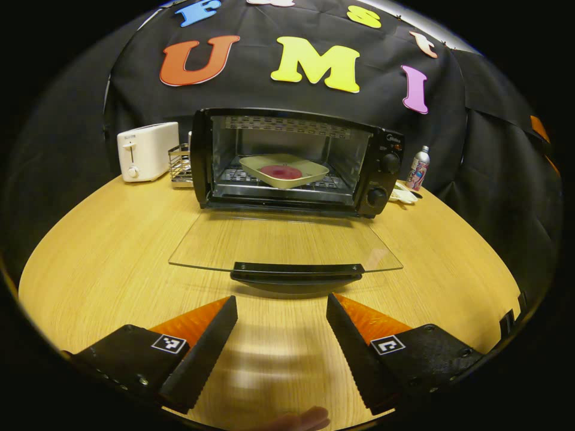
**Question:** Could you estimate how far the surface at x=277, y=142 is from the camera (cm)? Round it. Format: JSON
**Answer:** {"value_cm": 46}

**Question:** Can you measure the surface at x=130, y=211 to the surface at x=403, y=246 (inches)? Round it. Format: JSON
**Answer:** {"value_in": 20}

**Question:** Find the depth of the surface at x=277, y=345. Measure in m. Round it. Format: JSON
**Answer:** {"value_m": 0.14}

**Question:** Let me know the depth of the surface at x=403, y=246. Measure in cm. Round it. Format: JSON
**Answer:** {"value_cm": 28}

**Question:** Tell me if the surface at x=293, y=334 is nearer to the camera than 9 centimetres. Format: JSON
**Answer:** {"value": false}

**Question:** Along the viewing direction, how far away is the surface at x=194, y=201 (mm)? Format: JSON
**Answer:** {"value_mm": 330}

